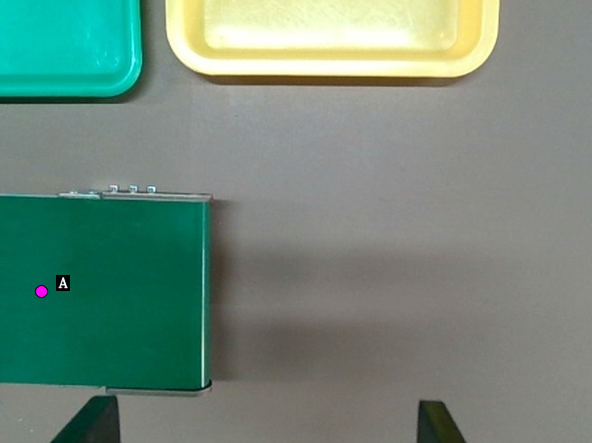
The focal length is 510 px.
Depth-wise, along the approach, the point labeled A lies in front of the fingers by 22.8cm.
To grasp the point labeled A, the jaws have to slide left.
